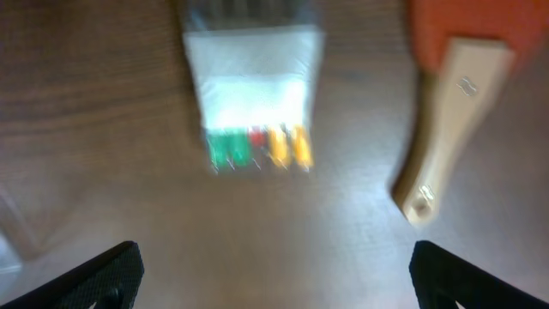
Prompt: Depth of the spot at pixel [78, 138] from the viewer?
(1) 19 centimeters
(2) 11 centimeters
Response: 1

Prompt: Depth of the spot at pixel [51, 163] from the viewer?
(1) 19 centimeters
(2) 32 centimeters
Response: 1

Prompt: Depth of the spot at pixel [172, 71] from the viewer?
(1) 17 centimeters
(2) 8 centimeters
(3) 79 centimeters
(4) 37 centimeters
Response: 1

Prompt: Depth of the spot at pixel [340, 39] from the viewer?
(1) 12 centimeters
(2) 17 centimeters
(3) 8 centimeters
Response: 2

